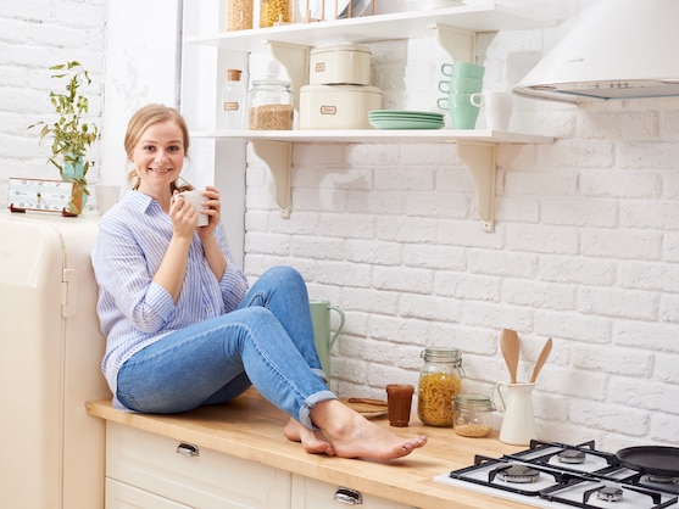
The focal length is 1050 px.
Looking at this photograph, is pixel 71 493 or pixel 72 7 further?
pixel 72 7

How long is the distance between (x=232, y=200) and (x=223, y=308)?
514 mm

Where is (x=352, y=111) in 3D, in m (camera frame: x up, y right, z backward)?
(0.43, 0.04, -3.14)

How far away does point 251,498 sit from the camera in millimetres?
2811

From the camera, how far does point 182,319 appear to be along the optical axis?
3162 millimetres

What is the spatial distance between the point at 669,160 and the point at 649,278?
1.01 feet

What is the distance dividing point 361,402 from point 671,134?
1235 millimetres

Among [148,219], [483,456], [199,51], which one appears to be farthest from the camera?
[199,51]

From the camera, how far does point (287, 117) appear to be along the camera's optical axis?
3.34 metres

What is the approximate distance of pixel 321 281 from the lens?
3518 millimetres

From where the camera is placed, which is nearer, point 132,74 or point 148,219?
point 148,219

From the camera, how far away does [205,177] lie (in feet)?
12.1

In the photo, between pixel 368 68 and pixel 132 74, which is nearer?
pixel 368 68

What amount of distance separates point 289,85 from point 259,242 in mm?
618

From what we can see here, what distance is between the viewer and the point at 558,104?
2.86 meters

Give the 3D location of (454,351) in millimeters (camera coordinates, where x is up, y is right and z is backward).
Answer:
(-282, 333, -3039)

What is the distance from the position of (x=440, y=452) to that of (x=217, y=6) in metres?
1.81

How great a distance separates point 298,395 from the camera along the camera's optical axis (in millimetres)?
2707

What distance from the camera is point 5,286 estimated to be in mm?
3247

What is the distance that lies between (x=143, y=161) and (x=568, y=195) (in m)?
1.28

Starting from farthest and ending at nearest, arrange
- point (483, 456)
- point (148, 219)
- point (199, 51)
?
1. point (199, 51)
2. point (148, 219)
3. point (483, 456)

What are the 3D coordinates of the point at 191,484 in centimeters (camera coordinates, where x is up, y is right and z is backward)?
(-66, -42, -300)

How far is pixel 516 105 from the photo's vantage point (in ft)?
9.67
